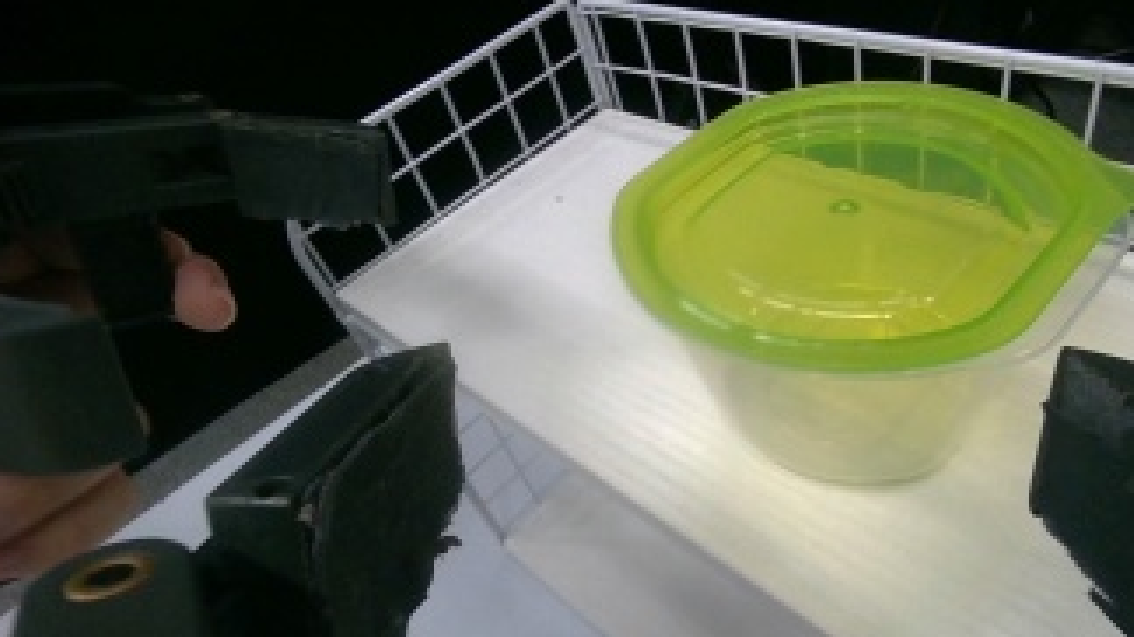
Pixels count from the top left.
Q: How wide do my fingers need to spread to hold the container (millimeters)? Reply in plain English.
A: The container: about 100 mm.
